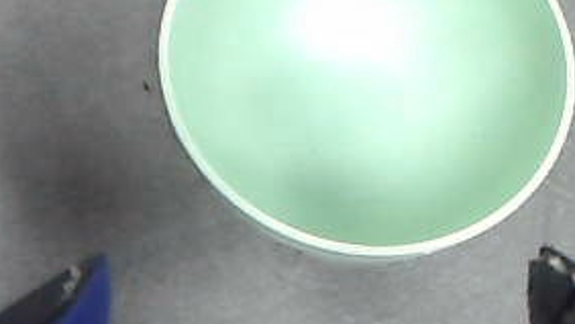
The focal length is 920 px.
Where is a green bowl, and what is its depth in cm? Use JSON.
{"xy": [368, 51], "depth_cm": 41.1}
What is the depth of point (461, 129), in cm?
37.9
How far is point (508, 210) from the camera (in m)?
0.310
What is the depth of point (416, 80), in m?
0.407
